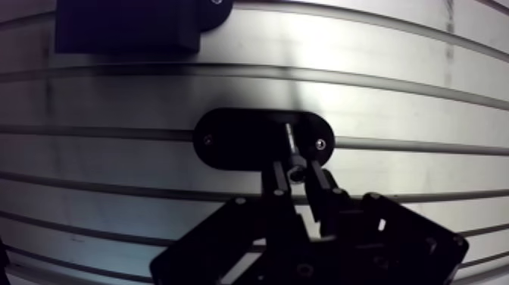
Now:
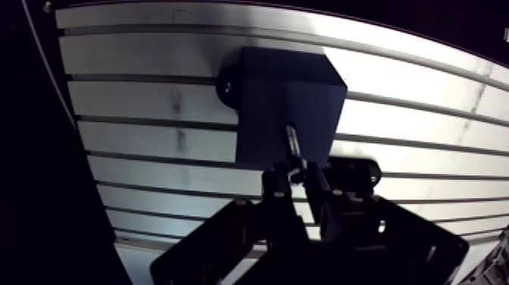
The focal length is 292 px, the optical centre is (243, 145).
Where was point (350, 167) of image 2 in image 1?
[275, 122]
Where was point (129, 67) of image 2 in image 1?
[12, 12]
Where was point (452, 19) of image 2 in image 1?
out of view
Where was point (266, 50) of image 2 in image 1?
out of view
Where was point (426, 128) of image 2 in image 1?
[388, 54]
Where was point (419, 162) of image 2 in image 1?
[395, 118]
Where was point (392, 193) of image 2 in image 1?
[368, 182]
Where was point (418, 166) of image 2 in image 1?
[396, 126]
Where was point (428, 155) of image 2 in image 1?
[406, 104]
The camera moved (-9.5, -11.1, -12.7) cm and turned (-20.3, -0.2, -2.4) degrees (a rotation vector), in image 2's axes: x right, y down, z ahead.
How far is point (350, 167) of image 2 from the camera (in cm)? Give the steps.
Same point in image 1: (275, 122)
Lens distortion: too large to triangulate
Depth by eye ≈ 31.4 cm
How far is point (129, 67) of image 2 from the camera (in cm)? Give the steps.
Same point in image 1: (12, 12)
Lens distortion: too large to triangulate
Depth by eye ≈ 25.5 cm
